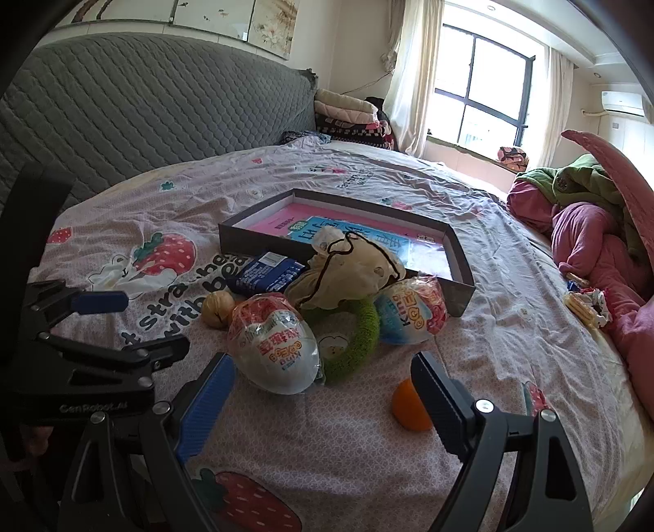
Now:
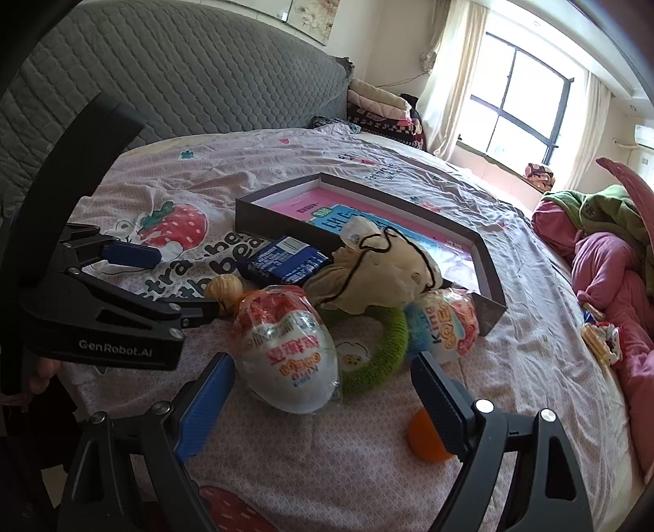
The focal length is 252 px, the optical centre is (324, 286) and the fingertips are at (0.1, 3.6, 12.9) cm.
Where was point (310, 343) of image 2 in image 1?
[291, 334]
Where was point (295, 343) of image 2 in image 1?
[279, 334]
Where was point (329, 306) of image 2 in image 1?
[308, 306]
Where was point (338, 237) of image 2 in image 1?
[311, 247]
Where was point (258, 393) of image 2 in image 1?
[254, 382]
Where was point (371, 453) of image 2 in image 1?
[359, 425]
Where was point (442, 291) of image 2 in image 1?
[407, 280]
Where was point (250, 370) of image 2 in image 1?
[246, 363]
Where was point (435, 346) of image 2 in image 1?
[406, 328]
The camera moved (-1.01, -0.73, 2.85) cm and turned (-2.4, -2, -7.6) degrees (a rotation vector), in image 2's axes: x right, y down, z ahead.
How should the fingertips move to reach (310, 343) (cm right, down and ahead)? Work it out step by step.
Same point in image 1: (291, 334)
Lens distortion: small
With the camera's turn undone = (291, 334) rotated by (2.4, 2, 7.6) degrees = (295, 319)
Shift in y = 319 - 343 = -24 px
Pixels from centre = 319 - 286 = 33 px
Depth = (focal length * move down - pixels from centre * move ahead) / shift = (252 * (-0.73) - 33 * 2.85) / (-24) = (-183.96 - 94.05) / (-24) = -278.01 / (-24) = 11.6 cm
Right of the camera = (x - centre x) * depth / focal length = (310 - 324) * 11.6 / 252 = -0.6 cm
Down from the camera = (y - centre y) * depth / focal length = (343 - 286) * 11.6 / 252 = 2.6 cm
From the fingertips = (right, down, depth) - fingertips = (-0.6, 2.6, 11.6) - (0.1, 3.6, 12.9) = (-0.7, -1.0, -1.3) cm
Between the fingers? maybe
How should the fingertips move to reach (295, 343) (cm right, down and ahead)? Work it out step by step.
Same point in image 1: (279, 334)
Lens distortion: small
With the camera's turn undone = (279, 334) rotated by (2.4, 2, 7.6) degrees = (283, 317)
Shift in y = 317 - 343 = -26 px
Pixels from centre = 317 - 286 = 31 px
Depth = (focal length * move down - pixels from centre * move ahead) / shift = (252 * (-0.73) - 31 * 2.85) / (-26) = (-183.96 - 88.35) / (-26) = -272.31 / (-26) = 10.5 cm
Right of the camera = (x - centre x) * depth / focal length = (295 - 324) * 10.5 / 252 = -1.2 cm
Down from the camera = (y - centre y) * depth / focal length = (343 - 286) * 10.5 / 252 = 2.4 cm
From the fingertips = (right, down, depth) - fingertips = (-1.2, 2.4, 10.5) - (0.1, 3.6, 12.9) = (-1.3, -1.2, -2.4) cm
Between the fingers? no
